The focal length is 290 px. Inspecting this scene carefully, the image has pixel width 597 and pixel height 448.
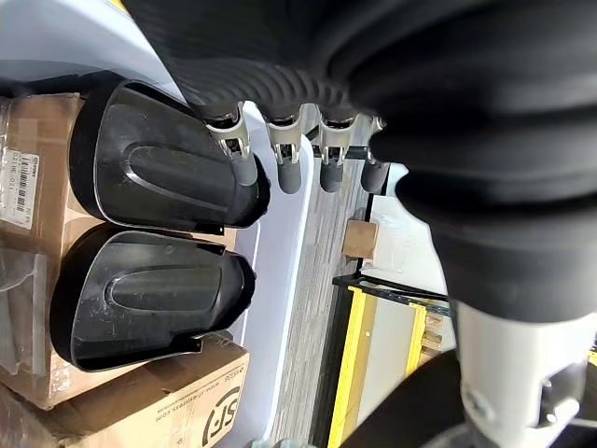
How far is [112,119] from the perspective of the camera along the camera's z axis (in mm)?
272

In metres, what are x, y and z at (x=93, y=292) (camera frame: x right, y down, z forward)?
(-0.209, 0.049, 0.291)

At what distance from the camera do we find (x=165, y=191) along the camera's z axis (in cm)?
33.4

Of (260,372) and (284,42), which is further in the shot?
(260,372)

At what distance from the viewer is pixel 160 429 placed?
373mm

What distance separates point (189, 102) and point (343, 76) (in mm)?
61

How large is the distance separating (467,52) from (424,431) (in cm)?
12.8

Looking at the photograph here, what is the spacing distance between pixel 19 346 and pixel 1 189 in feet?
0.534

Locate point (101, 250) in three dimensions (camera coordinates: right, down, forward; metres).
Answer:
(-0.197, 0.007, 0.284)

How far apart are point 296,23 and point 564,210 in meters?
0.058

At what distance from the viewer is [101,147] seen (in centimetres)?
26.7

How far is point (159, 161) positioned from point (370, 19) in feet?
1.061

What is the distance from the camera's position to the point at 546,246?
0.156 ft

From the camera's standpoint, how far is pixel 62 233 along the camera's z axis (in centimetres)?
26.3

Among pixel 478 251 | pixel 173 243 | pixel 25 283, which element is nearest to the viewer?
pixel 478 251

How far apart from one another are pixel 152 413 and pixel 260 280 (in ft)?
0.784

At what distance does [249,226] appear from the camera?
18.49 inches

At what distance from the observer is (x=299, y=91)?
8.1 centimetres

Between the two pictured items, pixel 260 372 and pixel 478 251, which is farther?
pixel 260 372

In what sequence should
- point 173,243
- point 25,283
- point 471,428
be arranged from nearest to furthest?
point 471,428, point 25,283, point 173,243

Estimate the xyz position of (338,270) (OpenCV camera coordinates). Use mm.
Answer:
(178, 144, 1556)

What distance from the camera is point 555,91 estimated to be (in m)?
0.041

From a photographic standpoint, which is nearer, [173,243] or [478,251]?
[478,251]
